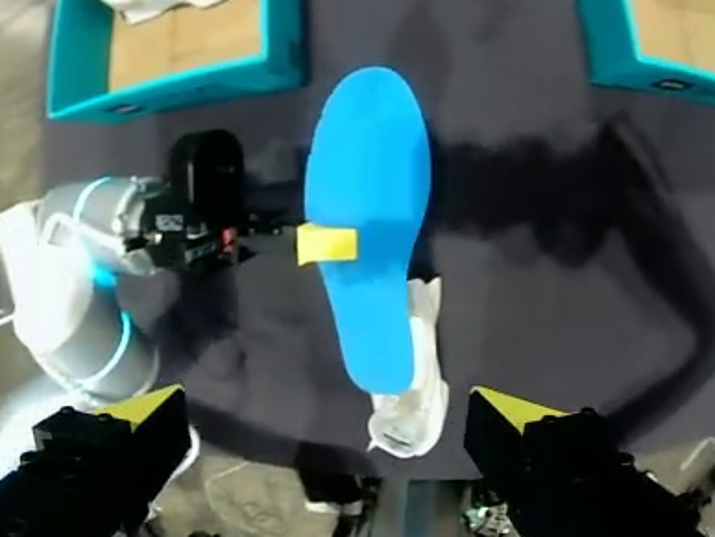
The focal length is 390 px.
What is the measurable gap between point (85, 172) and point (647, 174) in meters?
0.940

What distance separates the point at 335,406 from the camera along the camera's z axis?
602 mm

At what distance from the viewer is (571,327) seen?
0.516 metres

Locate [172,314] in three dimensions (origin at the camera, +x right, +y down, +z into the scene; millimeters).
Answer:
(-315, 82, 611)

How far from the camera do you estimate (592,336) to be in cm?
51.4

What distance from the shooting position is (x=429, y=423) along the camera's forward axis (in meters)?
0.440

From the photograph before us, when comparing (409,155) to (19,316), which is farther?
(19,316)

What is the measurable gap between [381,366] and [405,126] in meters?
0.183

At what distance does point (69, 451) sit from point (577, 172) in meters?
0.570

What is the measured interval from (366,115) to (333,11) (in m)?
0.332

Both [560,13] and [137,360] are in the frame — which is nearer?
[137,360]

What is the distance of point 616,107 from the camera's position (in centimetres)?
42.8

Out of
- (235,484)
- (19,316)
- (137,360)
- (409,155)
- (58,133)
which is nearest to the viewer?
(409,155)

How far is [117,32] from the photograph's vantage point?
1.622ft

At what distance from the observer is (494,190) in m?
0.489

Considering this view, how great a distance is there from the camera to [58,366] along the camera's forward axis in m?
0.294

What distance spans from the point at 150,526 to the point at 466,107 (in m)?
2.868

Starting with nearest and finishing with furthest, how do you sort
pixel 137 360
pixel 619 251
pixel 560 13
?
pixel 137 360 < pixel 560 13 < pixel 619 251

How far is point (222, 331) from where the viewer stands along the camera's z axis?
60.1 cm

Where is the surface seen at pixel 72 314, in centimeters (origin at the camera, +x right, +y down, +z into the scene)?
(-25.9, 4.6, 28.6)

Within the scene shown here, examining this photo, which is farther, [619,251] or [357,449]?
[357,449]

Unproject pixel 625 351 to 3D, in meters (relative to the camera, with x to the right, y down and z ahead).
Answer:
(0.435, 0.137, 0.511)

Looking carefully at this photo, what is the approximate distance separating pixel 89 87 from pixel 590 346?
0.902 metres
